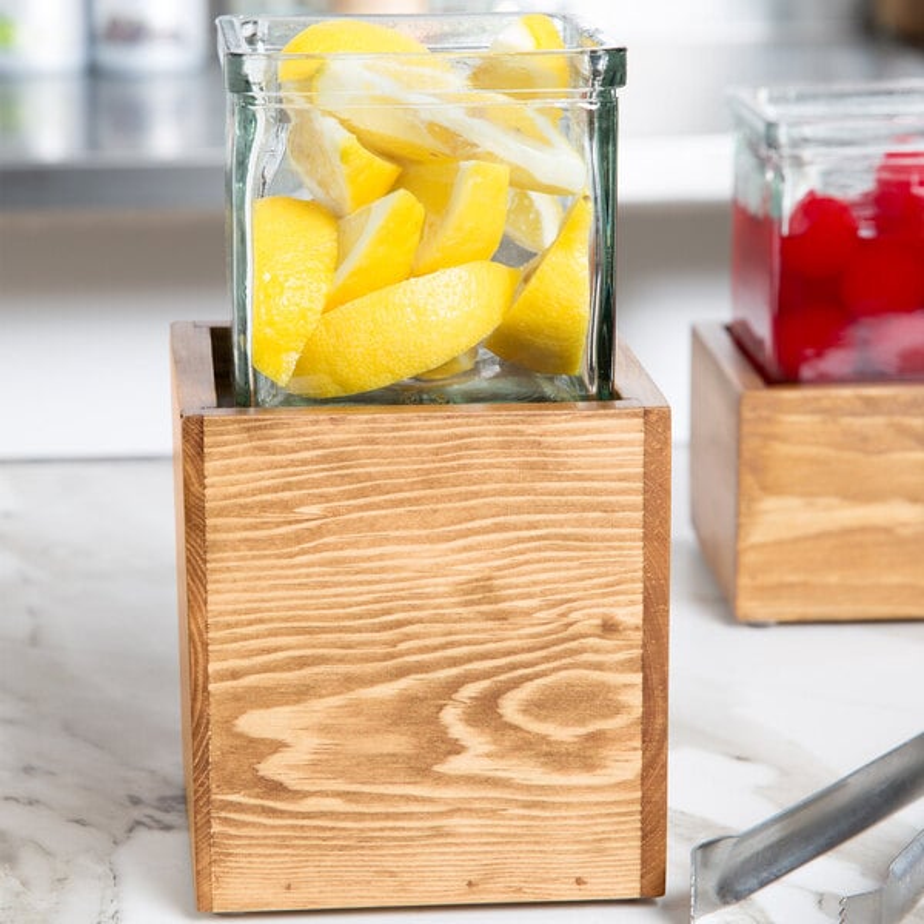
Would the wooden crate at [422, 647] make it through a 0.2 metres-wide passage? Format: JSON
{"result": true}
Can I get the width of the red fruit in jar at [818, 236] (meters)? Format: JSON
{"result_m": 0.022}
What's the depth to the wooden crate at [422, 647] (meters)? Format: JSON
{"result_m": 0.715}
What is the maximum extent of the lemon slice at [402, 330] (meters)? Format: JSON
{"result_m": 0.064}
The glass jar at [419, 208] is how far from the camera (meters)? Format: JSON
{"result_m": 0.698}
